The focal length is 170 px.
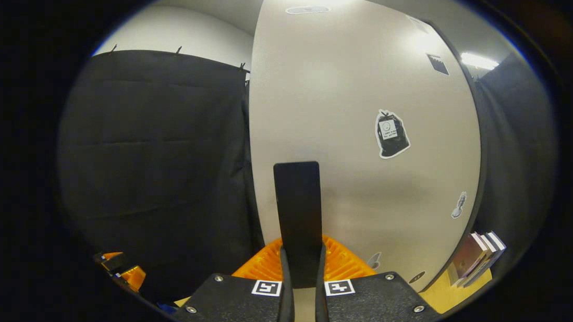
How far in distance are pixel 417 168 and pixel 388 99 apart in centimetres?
8.5

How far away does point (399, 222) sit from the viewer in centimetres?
13.3

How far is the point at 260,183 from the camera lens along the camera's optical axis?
180 mm

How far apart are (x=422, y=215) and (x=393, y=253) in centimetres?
6.1

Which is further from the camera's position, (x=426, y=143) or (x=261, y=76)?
(x=261, y=76)

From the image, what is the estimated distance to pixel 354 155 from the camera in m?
0.150

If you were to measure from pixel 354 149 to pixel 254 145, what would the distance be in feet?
0.348

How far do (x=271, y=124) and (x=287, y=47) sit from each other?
12.1 centimetres

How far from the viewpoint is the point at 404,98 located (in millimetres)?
130

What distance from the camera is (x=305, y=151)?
163 mm

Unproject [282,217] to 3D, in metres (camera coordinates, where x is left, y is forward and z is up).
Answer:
(0.004, 0.123, -0.050)

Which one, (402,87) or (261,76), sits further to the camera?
(261,76)

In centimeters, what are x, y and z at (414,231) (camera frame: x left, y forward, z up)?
(-13.8, 12.7, -9.0)

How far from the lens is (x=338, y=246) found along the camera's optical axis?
0.115 metres

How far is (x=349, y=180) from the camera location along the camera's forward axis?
152 mm

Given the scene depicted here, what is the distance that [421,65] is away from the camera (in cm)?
11.7

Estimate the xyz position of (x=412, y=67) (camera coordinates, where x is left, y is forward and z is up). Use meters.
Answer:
(-0.141, 0.122, 0.125)

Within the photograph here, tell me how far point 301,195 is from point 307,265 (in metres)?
0.074

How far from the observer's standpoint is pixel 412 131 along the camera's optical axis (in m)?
0.129

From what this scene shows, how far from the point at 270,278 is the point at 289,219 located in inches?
2.17
